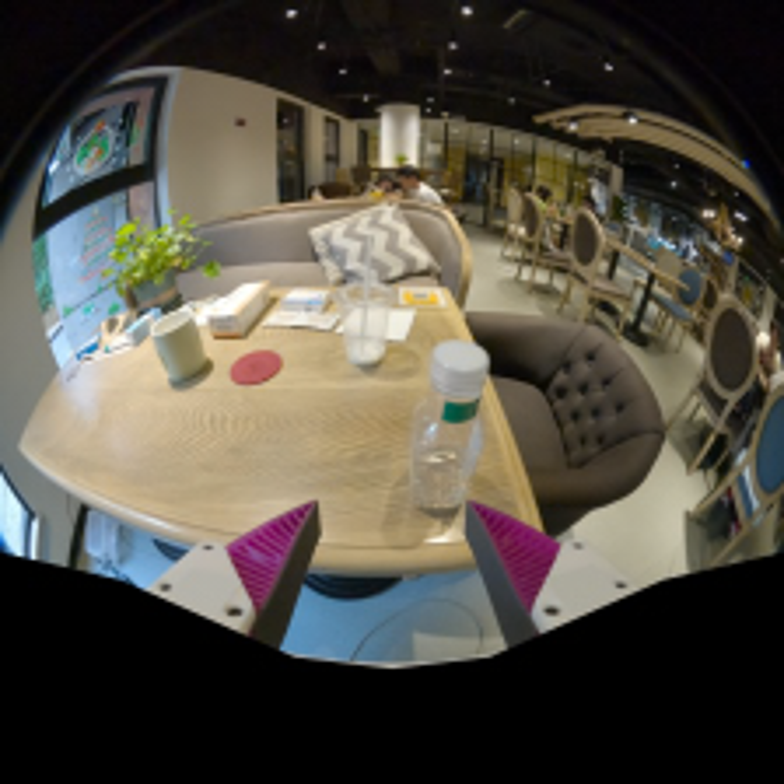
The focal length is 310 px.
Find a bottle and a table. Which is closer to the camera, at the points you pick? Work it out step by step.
Bottle: pixel (446, 435), depth ≈ 22.7 cm
Table: pixel (211, 439), depth ≈ 34.0 cm
Comparison: 22.7 < 34.0
Closer to the camera: bottle
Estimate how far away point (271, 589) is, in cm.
7.7
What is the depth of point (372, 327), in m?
0.421
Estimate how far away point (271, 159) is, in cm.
251.4
